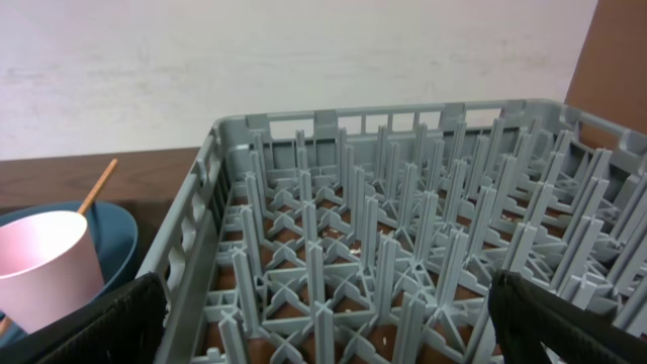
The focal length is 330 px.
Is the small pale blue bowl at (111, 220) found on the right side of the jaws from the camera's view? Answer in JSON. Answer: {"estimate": false}
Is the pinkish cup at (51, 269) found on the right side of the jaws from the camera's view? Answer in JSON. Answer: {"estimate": false}
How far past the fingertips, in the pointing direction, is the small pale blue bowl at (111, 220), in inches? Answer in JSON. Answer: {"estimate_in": 9.0}
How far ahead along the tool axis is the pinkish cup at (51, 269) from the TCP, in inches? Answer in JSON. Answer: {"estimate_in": 4.2}
